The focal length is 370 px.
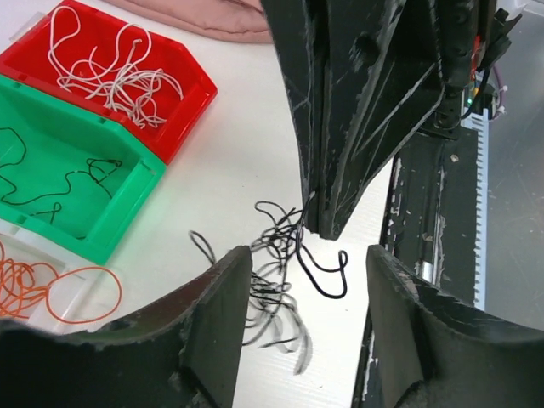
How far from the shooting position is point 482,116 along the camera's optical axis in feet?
1.686

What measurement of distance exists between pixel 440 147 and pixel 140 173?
37.8cm

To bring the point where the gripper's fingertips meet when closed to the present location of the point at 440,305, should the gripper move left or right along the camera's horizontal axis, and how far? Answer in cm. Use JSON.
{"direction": "right", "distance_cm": 2.4}

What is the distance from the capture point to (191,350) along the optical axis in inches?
2.90

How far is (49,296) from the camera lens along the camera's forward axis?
0.335 m

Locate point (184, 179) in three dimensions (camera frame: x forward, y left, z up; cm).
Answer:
(43.4, 9.8, 2.8)

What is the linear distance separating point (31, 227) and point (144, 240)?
10.4 centimetres

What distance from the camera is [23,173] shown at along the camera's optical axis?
0.421 metres

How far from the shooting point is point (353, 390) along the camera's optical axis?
13.99 inches

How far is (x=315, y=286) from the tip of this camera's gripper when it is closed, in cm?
25.8

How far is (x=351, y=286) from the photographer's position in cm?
39.8

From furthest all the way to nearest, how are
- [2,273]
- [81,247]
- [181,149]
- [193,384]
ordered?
[181,149], [2,273], [81,247], [193,384]

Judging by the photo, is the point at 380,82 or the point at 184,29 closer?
the point at 380,82

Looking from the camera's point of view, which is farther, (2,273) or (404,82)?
(2,273)

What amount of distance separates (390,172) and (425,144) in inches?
2.82

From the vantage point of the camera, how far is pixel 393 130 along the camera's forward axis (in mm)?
150

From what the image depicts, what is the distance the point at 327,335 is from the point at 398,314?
1.019 ft

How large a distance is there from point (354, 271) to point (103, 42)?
0.392 metres

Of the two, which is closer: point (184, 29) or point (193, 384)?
point (193, 384)

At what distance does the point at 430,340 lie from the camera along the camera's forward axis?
2.53 inches

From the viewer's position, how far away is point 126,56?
1.453 ft

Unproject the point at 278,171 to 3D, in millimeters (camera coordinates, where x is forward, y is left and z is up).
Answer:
(448, -9, 40)

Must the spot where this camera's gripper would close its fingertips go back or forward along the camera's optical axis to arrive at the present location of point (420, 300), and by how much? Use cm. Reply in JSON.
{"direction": "back", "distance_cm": 6.4}

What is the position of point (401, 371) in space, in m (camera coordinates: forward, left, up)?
(0.084, -0.031, -0.040)

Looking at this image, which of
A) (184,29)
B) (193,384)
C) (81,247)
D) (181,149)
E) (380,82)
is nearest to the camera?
(193,384)

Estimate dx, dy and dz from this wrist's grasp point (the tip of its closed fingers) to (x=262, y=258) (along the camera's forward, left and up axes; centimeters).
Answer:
(25.4, 2.4, -4.0)

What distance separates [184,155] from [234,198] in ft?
0.263
